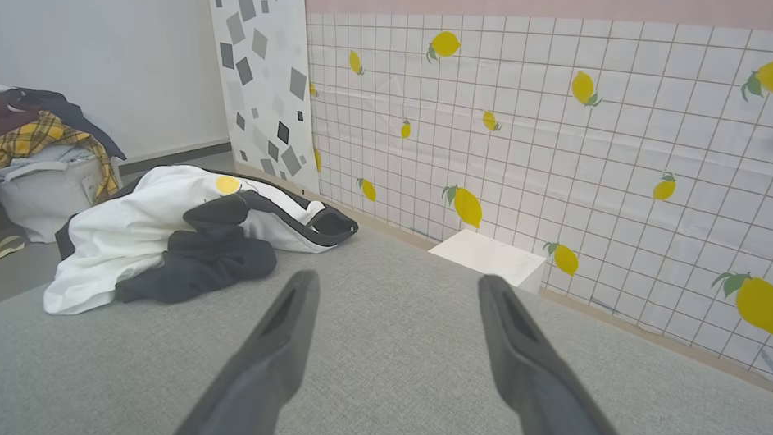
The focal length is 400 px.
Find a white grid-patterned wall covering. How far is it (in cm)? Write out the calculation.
Position in the image: (564, 171)
Endpoints: (592, 305), (614, 21)
Span in pixels = sqrt((614 - 592)**2 + (305 - 21)**2) = 285 px
Real span ~ 52.8 cm
Distance = focal length * real span / span in pixels = 400 * 52.8 / 285 = 74.1 cm
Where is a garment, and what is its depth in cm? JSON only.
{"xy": [111, 240], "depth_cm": 38.1}
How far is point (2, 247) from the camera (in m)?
1.183
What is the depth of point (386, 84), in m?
0.997
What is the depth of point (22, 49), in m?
1.349
